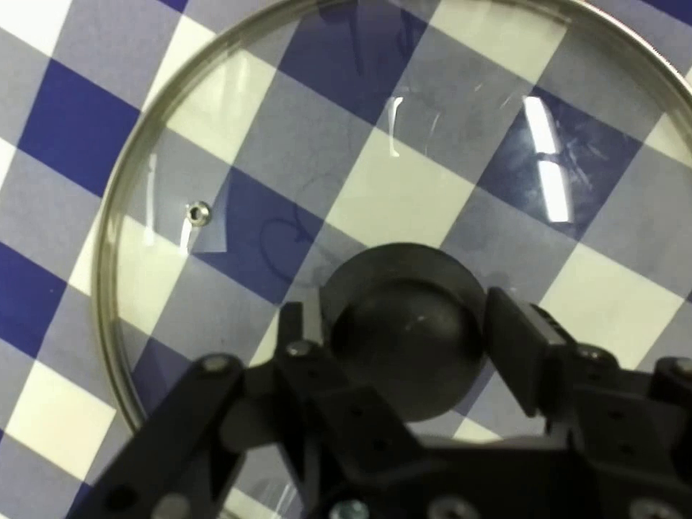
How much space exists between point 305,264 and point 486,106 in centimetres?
8.9

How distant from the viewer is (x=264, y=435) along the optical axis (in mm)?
116

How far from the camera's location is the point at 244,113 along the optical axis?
20.0 cm

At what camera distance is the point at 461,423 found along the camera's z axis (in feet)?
0.70

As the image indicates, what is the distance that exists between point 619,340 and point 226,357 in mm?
154

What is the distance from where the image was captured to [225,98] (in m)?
0.20

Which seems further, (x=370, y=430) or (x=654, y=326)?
(x=654, y=326)

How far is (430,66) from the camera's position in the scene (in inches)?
7.60

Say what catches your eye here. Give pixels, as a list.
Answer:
- glass lid (405, 326)

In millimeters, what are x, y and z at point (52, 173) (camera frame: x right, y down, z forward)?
(-120, -35, 209)

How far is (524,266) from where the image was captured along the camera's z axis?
0.20 metres

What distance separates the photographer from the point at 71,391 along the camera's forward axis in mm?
224

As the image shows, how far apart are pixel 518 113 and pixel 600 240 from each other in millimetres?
55

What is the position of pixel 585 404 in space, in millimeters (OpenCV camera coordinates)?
(44, 27, 102)

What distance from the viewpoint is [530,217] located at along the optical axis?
19.9cm

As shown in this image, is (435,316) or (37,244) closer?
(435,316)

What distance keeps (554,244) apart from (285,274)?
0.10 metres

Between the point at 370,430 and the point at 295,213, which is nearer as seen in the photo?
the point at 370,430
